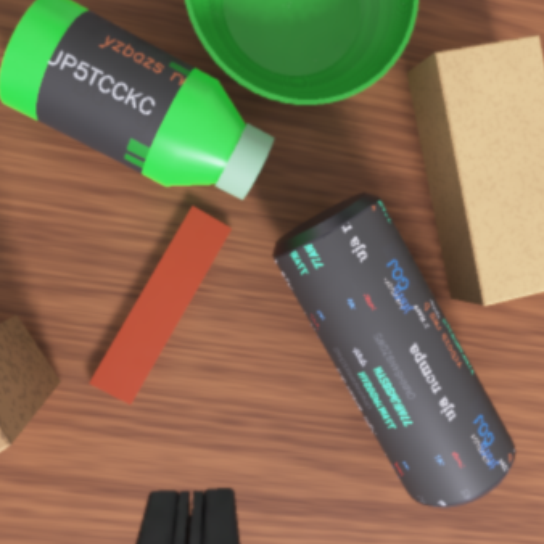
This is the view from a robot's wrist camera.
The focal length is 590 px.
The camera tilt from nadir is 10 degrees.
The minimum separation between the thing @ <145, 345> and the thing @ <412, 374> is 2.3 centimeters.
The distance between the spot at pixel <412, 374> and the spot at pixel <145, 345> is 11.8 centimeters.
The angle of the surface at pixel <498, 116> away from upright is 90 degrees.
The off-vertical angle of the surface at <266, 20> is 90 degrees.
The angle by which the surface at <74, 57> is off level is 2 degrees.
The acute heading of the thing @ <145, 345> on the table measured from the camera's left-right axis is 60 degrees.
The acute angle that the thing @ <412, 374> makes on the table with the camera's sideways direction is 60 degrees.
